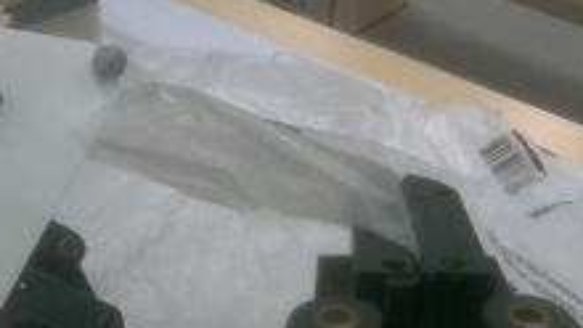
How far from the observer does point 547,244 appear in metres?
0.278

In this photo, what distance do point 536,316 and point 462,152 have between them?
0.947 feet

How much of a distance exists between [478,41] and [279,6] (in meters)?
0.785

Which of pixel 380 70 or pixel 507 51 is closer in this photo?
pixel 380 70

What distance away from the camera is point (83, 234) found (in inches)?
12.07

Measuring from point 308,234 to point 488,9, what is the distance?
2.388 m

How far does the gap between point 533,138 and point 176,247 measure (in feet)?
0.977

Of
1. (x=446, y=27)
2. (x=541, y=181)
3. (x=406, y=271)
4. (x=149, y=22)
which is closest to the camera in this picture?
(x=406, y=271)

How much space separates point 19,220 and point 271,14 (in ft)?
1.698

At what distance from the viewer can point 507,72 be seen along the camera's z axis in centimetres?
201.1

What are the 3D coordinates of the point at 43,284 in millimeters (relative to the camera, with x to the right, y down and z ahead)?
(-62, 31, 150)

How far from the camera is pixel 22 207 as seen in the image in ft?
0.319

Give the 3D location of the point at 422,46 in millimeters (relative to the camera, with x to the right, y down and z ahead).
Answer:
(487, -434, 2102)

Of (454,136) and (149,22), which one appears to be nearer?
(454,136)

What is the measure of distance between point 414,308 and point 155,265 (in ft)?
0.752

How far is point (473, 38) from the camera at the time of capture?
7.211ft

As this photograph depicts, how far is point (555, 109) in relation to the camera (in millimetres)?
1839

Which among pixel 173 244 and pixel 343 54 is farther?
pixel 343 54

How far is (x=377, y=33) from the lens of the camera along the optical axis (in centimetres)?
213.9

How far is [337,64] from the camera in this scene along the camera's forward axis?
51.7 centimetres

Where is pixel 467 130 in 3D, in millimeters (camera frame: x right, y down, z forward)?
(110, -21, 350)

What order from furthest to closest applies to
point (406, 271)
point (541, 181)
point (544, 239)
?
point (541, 181), point (544, 239), point (406, 271)

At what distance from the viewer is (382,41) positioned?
2.099m
